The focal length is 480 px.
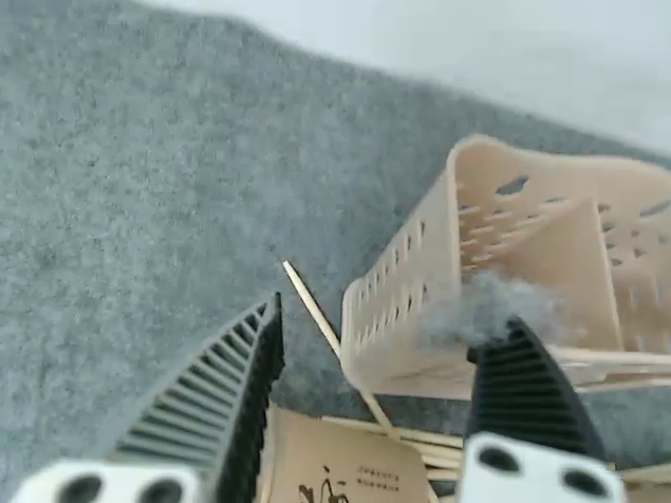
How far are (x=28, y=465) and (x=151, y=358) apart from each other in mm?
79

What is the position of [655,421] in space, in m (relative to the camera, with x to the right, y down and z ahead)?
(0.210, 0.111, 0.319)

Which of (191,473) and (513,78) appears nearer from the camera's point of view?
(191,473)

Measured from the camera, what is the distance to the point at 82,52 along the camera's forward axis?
28.1cm

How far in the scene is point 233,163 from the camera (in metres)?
0.296

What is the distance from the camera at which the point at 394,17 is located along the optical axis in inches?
13.01

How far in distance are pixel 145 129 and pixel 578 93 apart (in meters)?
0.312

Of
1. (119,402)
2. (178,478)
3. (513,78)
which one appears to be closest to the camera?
(178,478)

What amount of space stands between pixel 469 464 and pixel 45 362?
0.246m

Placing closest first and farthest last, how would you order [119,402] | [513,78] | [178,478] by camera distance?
[178,478] → [119,402] → [513,78]

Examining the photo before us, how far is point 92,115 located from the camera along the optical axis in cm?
27.6

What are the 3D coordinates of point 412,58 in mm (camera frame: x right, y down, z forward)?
(54, -134, 336)

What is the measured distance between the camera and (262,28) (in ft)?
1.028

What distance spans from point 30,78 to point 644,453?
0.441 meters

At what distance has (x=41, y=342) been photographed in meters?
0.251

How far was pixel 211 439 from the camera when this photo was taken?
0.085 meters

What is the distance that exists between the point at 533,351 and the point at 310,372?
197mm

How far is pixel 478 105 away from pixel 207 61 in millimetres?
193

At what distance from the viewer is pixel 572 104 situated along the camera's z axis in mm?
372

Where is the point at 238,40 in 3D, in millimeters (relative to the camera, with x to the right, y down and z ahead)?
(-62, -135, 307)

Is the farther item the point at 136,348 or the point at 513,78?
the point at 513,78

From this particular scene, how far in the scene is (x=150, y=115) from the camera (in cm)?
28.4

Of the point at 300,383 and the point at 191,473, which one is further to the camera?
the point at 300,383
